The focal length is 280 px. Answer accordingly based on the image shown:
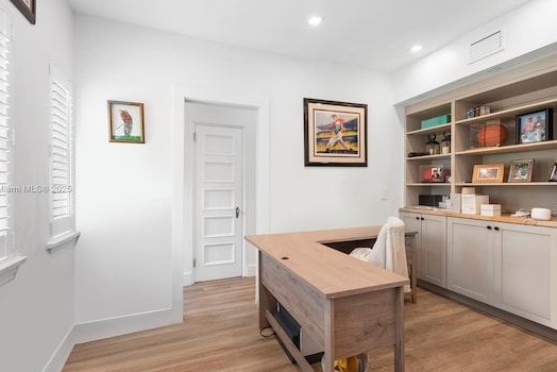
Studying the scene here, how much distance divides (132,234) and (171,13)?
6.49 feet

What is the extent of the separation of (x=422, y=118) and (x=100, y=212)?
4092mm

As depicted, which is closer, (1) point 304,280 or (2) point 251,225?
(1) point 304,280

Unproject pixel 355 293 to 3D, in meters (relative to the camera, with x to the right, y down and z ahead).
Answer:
(0.36, 0.50, 1.31)

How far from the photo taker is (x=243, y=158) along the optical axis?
13.5 feet

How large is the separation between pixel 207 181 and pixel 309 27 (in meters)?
2.30

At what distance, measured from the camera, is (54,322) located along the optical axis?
191cm

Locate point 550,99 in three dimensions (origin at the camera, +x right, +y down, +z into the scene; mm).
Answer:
(2505, -798, 2648)

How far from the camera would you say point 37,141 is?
1.71 m

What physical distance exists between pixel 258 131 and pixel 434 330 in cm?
257

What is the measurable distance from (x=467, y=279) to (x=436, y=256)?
1.30 feet

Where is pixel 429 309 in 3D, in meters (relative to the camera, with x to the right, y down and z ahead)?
(1.56, 1.28, 2.92)

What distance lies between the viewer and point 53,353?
1865mm

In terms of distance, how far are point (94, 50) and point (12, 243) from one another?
1.84 meters

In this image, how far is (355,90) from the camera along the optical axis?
11.9ft

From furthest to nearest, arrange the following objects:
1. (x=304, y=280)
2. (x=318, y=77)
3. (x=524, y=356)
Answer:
(x=318, y=77) > (x=524, y=356) > (x=304, y=280)

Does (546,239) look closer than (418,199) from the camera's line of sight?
Yes

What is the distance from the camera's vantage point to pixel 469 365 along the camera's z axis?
2014 millimetres

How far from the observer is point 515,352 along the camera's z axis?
85.7 inches

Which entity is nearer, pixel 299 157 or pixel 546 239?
pixel 546 239

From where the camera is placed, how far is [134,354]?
7.17 ft

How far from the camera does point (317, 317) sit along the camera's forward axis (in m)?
1.48

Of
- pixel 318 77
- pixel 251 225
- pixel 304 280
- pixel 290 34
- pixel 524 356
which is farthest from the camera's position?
pixel 251 225
